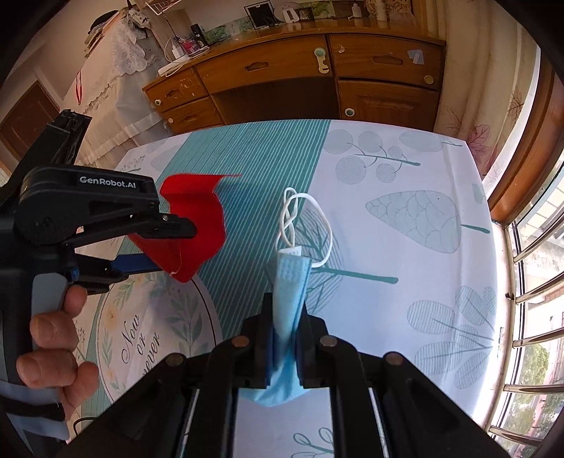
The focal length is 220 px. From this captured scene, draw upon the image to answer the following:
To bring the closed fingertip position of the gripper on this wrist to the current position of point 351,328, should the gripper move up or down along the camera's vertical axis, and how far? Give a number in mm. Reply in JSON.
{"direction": "down", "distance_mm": 21}

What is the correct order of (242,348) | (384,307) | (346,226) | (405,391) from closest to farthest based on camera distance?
(405,391) → (242,348) → (384,307) → (346,226)

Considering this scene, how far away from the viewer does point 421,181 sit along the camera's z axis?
6.40 inches

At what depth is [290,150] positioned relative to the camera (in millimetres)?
218

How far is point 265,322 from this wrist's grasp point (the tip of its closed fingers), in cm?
4.1

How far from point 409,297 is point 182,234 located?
0.170 metres

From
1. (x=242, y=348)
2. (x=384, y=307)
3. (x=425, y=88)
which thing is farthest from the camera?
(x=425, y=88)

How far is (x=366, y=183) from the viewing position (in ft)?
0.579

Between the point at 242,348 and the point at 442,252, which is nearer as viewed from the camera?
the point at 242,348

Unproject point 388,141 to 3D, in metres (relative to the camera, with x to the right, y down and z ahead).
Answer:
(0.113, -0.108, 0.192)

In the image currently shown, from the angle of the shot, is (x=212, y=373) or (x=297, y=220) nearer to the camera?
(x=212, y=373)

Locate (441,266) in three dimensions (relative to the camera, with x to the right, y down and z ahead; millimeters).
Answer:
(118, 17, 128)

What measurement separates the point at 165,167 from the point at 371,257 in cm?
30.7

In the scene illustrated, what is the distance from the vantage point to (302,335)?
3.27 inches

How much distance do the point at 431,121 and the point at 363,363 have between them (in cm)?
77.1

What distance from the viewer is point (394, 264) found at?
0.461 ft

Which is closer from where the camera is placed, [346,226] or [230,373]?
[230,373]

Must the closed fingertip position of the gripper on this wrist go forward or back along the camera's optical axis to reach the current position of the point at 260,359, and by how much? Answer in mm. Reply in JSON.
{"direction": "back", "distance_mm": 58}

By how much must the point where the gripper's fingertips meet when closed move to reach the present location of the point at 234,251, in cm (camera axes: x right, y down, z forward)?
(-4.2, -3.0, 5.1)

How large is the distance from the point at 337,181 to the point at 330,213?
0.113ft

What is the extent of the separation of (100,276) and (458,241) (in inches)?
11.56

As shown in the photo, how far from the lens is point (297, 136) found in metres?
0.228

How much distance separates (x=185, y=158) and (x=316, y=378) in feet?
1.016

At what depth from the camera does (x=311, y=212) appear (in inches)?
6.99

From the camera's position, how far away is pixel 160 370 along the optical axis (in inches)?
2.24

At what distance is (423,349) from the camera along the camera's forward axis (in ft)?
0.357

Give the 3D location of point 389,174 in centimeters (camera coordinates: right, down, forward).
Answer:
(9.8, -6.3, 17.4)
